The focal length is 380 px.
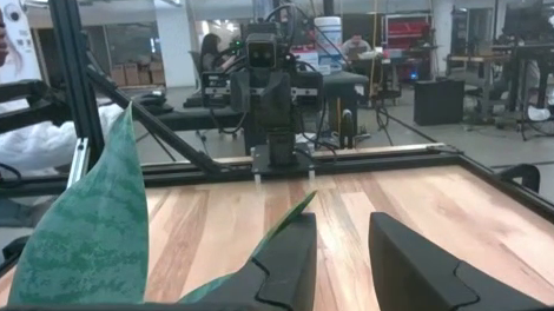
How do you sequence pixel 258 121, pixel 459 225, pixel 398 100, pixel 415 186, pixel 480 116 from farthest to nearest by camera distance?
pixel 398 100, pixel 480 116, pixel 258 121, pixel 415 186, pixel 459 225

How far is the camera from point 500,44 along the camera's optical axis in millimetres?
4364

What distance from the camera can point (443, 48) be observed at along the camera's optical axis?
4.742 meters

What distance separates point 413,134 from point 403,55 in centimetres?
113.3

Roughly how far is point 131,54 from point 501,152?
4149mm

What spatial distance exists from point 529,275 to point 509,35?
489.1 centimetres

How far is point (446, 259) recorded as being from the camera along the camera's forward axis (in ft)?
0.238

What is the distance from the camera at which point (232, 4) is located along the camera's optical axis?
4.694m

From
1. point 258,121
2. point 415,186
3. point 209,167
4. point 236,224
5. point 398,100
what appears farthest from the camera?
point 398,100

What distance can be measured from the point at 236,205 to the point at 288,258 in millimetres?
581

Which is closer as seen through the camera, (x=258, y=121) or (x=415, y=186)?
(x=415, y=186)

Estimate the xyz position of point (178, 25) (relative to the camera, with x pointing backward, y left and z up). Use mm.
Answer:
(-4548, 1131, 1509)

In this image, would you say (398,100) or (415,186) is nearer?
(415,186)

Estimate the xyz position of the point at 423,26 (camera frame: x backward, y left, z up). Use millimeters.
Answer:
(-4623, -1823, 1600)

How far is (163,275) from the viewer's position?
46.3cm

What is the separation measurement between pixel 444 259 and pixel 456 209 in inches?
21.97

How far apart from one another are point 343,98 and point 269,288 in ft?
4.731

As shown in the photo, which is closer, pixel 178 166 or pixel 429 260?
pixel 429 260

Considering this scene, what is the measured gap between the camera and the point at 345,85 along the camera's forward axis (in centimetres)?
124.6

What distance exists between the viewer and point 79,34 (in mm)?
702

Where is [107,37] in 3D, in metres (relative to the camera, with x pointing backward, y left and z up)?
(-4.550, 1.930, 1.357)

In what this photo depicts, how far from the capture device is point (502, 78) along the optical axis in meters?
4.282

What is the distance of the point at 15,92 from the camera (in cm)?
75.2
